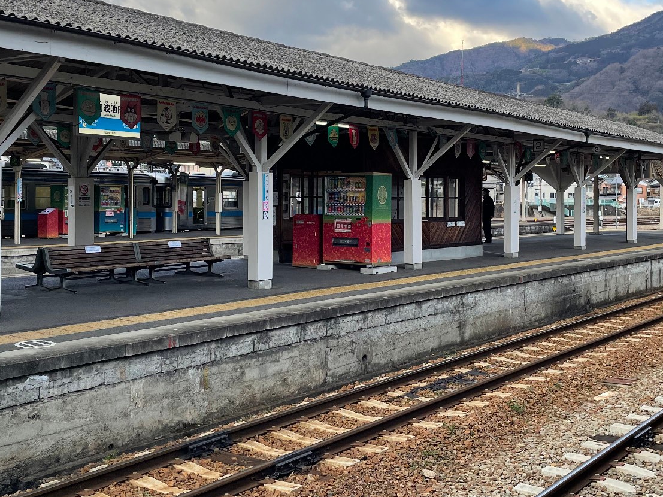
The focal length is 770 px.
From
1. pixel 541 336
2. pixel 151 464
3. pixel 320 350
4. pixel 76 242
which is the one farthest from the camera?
pixel 76 242

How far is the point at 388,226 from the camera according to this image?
15.3 meters

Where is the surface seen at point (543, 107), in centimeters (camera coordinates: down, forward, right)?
(-453, 2431, 680)

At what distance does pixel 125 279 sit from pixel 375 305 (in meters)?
5.41

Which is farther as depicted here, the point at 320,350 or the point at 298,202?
the point at 298,202

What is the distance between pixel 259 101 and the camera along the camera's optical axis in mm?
11970

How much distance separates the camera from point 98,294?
37.9 ft

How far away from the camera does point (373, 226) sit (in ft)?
49.1

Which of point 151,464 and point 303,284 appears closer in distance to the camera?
point 151,464

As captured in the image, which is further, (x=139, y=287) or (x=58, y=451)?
(x=139, y=287)

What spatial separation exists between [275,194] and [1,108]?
29.8 feet

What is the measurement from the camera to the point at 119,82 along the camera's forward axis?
9.66 meters

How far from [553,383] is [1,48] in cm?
733

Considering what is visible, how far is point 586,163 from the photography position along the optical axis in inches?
943

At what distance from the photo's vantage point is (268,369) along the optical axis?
888 centimetres

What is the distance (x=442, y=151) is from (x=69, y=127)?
714 cm

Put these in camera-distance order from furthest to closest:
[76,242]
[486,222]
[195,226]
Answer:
1. [195,226]
2. [486,222]
3. [76,242]

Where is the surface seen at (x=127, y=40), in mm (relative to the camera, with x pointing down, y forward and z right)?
(-2207, 8045, -2161)

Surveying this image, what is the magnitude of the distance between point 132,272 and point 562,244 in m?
16.2

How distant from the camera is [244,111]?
11.3 m

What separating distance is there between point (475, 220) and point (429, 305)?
880 cm

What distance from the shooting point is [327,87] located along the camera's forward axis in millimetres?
11033

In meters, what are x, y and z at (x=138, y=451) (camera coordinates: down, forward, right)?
(1.92, 7.45, -1.84)
